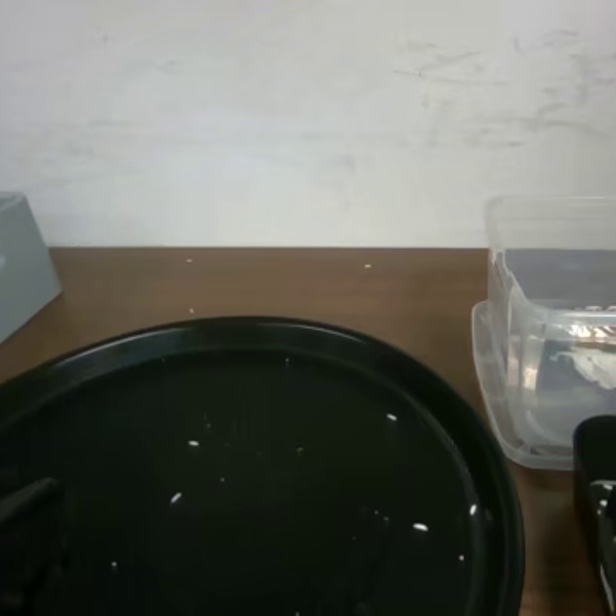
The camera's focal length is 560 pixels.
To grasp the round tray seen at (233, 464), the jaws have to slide left.
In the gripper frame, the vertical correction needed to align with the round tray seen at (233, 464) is 0.157 meters down.
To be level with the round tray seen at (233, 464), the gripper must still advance 0.196 meters.
